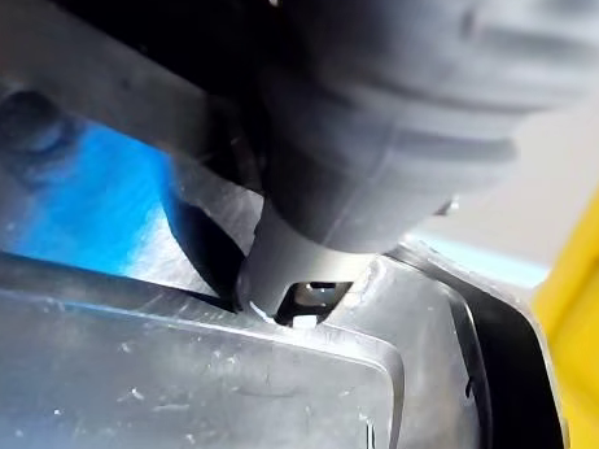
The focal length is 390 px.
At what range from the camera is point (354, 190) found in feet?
0.226

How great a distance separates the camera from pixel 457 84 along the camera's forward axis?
5.7 centimetres

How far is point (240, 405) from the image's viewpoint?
0.138 meters

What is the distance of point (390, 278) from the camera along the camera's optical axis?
149mm

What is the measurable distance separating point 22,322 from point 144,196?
0.042 metres

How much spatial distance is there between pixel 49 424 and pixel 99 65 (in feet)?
0.311

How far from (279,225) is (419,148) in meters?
0.034

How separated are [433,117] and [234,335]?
0.303 feet

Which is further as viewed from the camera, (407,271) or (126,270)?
(407,271)

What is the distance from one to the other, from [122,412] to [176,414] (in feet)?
0.059

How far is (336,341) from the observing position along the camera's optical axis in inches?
5.85

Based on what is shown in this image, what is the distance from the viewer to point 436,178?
2.60 inches

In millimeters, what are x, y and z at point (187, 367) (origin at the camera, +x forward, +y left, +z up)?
(122, 35, -44)

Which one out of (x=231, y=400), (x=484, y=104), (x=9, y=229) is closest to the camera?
(x=484, y=104)

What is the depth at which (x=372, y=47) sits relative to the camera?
5.3 cm

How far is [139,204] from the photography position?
9.9 centimetres

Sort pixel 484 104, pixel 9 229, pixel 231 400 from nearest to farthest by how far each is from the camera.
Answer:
1. pixel 484 104
2. pixel 9 229
3. pixel 231 400

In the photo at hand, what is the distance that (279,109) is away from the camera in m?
0.066

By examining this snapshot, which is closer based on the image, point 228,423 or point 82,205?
point 82,205

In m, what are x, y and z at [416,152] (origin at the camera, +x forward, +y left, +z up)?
(0.063, -0.019, 0.012)

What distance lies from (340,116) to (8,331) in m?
0.093

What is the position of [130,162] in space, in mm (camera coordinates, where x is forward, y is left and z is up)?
(96, 42, 15)
